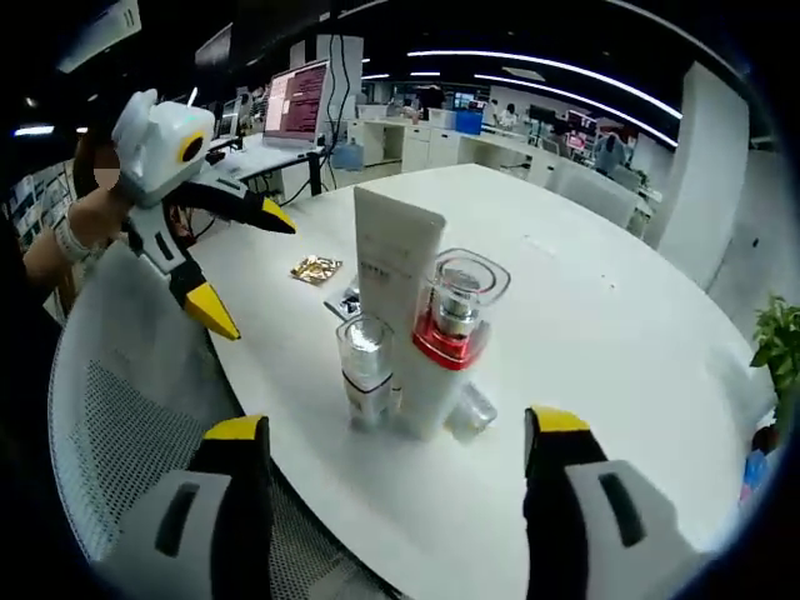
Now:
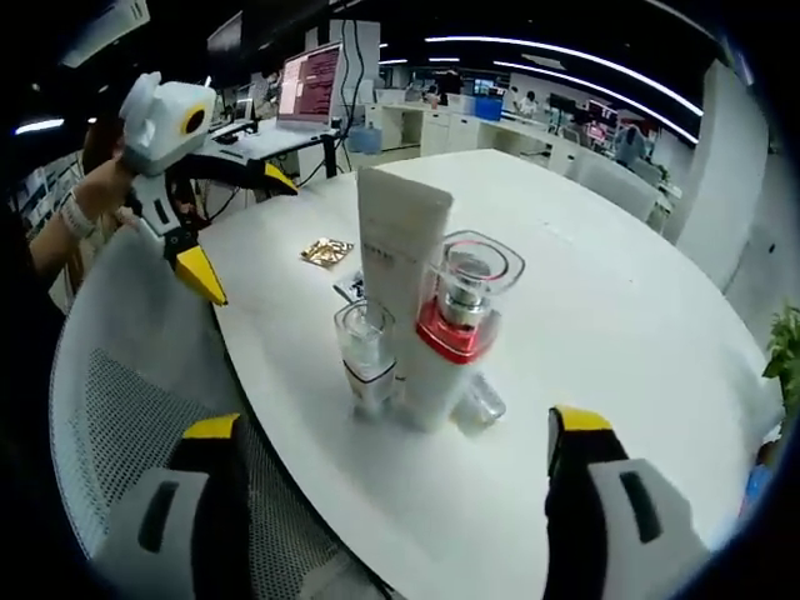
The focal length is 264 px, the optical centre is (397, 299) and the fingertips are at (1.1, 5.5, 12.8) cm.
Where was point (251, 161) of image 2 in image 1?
[248, 192]
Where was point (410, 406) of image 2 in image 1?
[406, 416]
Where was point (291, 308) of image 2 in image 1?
[284, 324]
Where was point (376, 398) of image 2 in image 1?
[375, 408]
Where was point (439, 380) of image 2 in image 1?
[434, 388]
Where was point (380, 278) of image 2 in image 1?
[376, 293]
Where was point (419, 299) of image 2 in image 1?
[415, 312]
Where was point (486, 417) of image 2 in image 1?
[478, 423]
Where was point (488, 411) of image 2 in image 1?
[479, 417]
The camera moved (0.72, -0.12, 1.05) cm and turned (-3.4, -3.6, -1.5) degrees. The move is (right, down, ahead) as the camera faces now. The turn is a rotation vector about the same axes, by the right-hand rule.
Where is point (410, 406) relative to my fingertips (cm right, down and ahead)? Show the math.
In image 1: (406, 416)
Lens distortion: small
With the camera's turn undone = (406, 416) rotated by (3.4, 3.6, 1.5) degrees = (419, 399)
Disparity in x = 419 − 410 = 9 px, too small to triangulate
Depth ≈ 19.8 cm
Right of the camera ≈ 1.1 cm
Down from the camera ≈ 8.6 cm
From the fingertips = (right, down, depth) − fingertips = (1.1, 8.6, 19.8) − (1.1, 5.5, 12.8) = (0.0, 3.1, 7.0) cm
Would the fingertips close on that exact spot? no
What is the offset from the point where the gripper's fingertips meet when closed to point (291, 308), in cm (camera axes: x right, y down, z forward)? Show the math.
In image 1: (284, 324)
Lens distortion: too large to triangulate
Depth ≈ 30.3 cm
Right of the camera ≈ -12.8 cm
Down from the camera ≈ 1.1 cm
From the fingertips = (right, down, depth) − fingertips = (-12.8, 1.1, 30.3) − (1.1, 5.5, 12.8) = (-13.9, -4.4, 17.5) cm
Would the fingertips close on that exact spot? no
